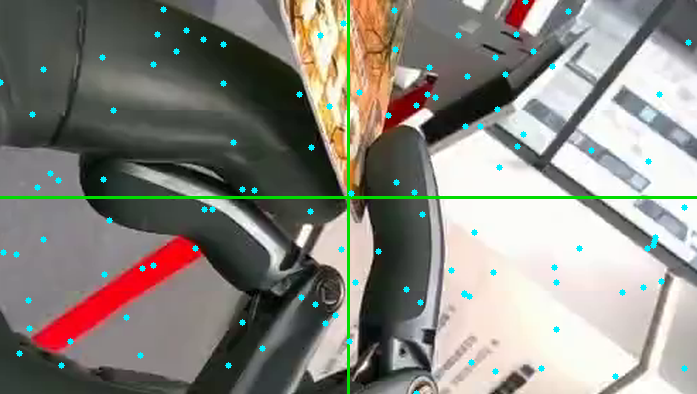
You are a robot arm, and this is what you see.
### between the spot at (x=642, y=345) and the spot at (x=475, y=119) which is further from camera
spot at (x=642, y=345)

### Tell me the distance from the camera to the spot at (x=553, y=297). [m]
3.06

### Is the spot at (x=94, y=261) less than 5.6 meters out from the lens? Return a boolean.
true

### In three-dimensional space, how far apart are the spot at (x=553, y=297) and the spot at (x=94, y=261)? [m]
2.17

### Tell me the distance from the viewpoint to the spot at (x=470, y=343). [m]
3.50

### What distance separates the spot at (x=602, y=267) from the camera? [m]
3.34

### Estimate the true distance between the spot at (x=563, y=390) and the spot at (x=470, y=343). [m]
0.58

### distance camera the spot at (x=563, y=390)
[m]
3.22

